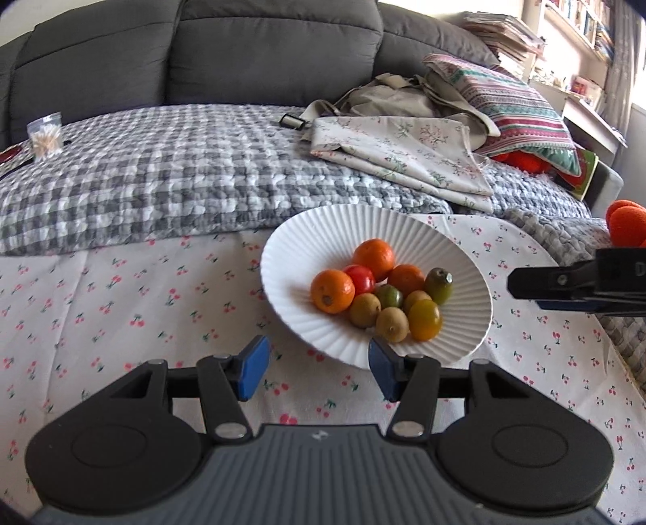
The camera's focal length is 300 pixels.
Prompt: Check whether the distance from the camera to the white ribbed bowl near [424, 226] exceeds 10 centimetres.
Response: yes

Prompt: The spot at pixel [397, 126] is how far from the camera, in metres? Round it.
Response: 0.51 metres

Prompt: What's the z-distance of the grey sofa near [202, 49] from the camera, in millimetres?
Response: 589 millimetres

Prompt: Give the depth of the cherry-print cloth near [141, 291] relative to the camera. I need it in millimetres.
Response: 255 millimetres

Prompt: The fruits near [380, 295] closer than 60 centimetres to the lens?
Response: yes

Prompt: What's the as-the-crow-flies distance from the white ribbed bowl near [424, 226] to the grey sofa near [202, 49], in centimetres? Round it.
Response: 73 centimetres

